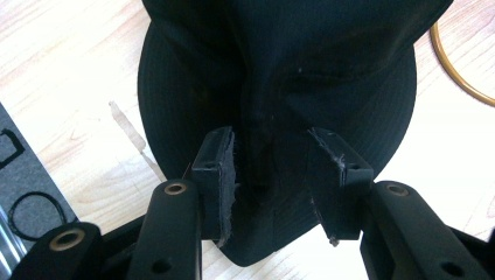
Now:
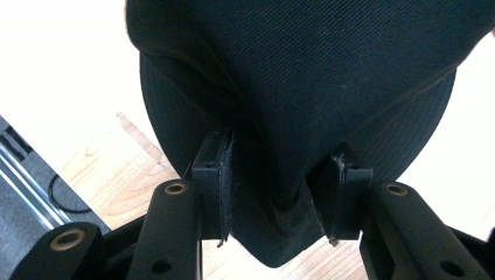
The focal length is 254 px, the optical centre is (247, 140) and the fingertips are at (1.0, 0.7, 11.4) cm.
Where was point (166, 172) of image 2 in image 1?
[147, 162]
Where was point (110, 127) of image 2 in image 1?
[100, 115]
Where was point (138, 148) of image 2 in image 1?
[123, 137]
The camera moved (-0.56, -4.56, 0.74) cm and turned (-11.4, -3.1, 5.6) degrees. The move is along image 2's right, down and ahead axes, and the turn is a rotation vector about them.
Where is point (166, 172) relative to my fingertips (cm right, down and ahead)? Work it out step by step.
In image 1: (147, 162)
Lens distortion: small
Corrected for the turn = (147, 162) rotated by (11.4, 3.1, -5.6) degrees = (163, 120)
Disparity in y = 120 - 172 = -52 px
Pixels from centre = 120 - 140 = -20 px
Depth = (focal length · move down - pixels from centre · move ahead) / disparity = (254 · (-4.56) - (-20) · 0.74) / (-52) = (-1158.24 - (-14.8)) / (-52) = -1143.44 / (-52) = 22.0 cm
Right of the camera = (x - centre x) · depth / focal length = (166 - 247) · 22.0 / 254 = -7.0 cm
Down from the camera = (y - centre y) · depth / focal length = (172 - 140) · 22.0 / 254 = 2.8 cm
Offset = (right, down, depth) - fingertips = (-7.0, 2.8, 22.0) - (1.0, 0.7, 11.4) = (-8.0, 2.1, 10.6) cm
If I closed now, would that point be between the fingertips? no
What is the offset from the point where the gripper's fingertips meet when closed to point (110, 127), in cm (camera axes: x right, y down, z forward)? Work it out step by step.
In image 1: (100, 115)
Lens distortion: small
Corrected for the turn = (100, 115) rotated by (11.4, 3.1, -5.6) degrees = (109, 78)
Disparity in y = 78 - 127 = -49 px
Pixels from centre = 78 - 140 = -62 px
Depth = (focal length · move down - pixels from centre · move ahead) / disparity = (254 · (-4.56) - (-62) · 0.74) / (-49) = (-1158.24 - (-45.88)) / (-49) = -1112.36 / (-49) = 22.7 cm
Right of the camera ≈ -12.4 cm
Down from the camera ≈ -1.1 cm
Offset = (right, down, depth) - fingertips = (-12.4, -1.1, 22.7) - (1.0, 0.7, 11.4) = (-13.4, -1.8, 11.3) cm
If I closed now, would that point be between the fingertips? no
